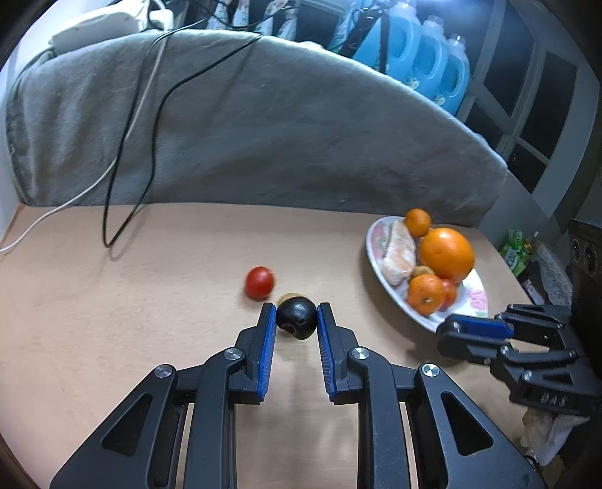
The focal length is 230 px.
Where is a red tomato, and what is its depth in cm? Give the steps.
Location: (260, 282)
Edges: (253, 301), (265, 266)
Size in the image = sqrt((265 - 253)^2 + (301 - 266)^2) = 37 px
Real size: about 2.8 cm
Depth = focal length * real size / size in the image = 230 * 2.8 / 37 = 17.4 cm
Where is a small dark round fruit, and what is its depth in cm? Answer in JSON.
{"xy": [297, 322], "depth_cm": 11.4}
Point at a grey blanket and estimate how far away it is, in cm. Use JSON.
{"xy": [263, 124], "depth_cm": 19.8}
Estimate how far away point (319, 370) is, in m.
0.15
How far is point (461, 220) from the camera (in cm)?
38.7
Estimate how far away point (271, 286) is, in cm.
17.9
